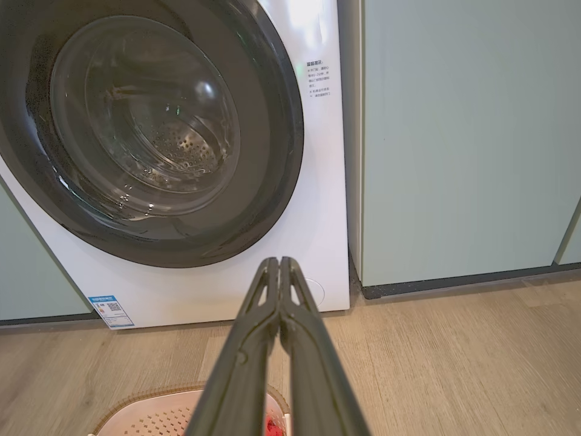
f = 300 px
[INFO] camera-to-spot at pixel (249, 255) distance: 60 centimeters
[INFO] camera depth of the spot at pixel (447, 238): 61 centimeters
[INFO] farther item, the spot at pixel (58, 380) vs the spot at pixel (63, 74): the spot at pixel (58, 380)
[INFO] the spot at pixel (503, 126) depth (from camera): 50 centimeters
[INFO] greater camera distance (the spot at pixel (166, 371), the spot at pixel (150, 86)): the spot at pixel (166, 371)
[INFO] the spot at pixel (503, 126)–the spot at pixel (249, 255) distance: 50 centimeters
